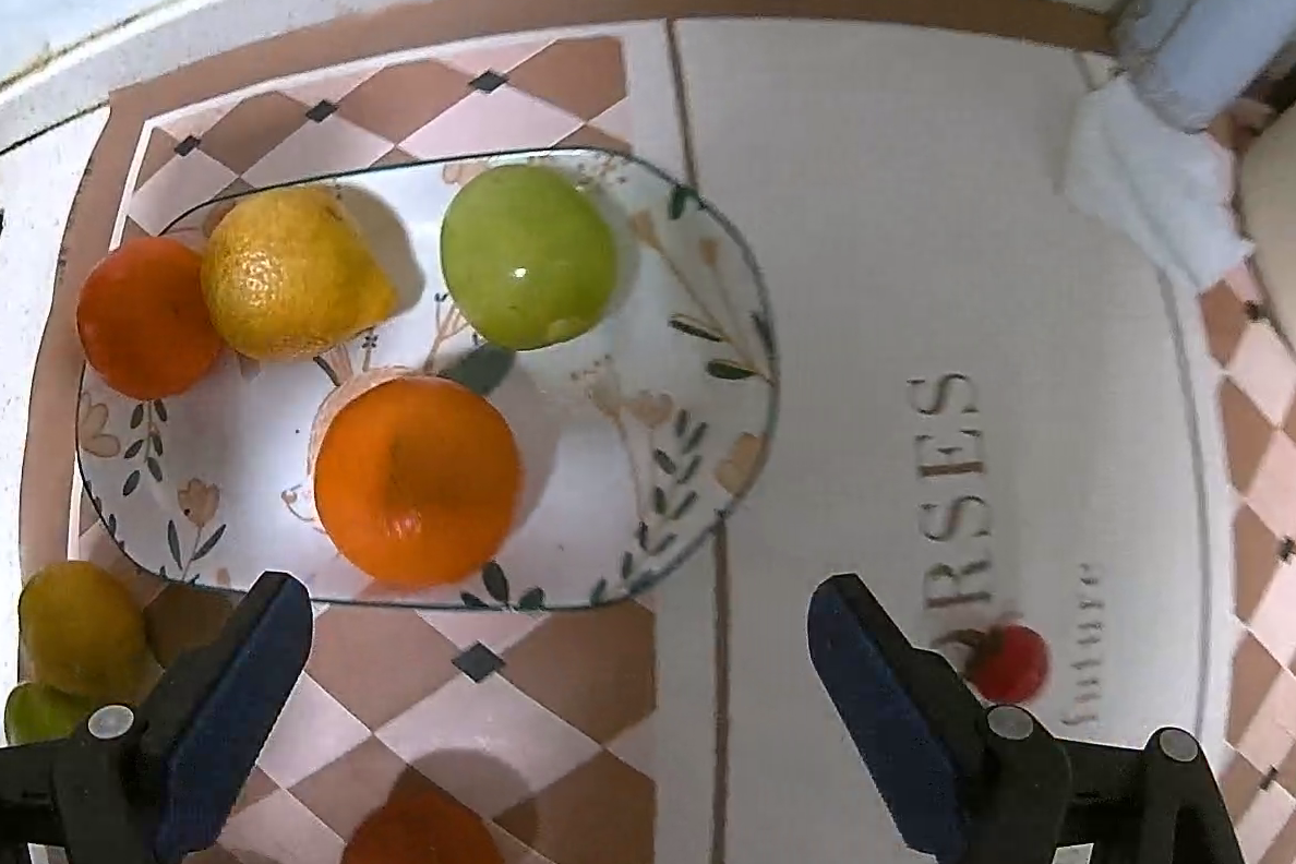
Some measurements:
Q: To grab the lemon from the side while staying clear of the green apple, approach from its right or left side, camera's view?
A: left
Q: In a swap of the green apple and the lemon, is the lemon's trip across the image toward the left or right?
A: right
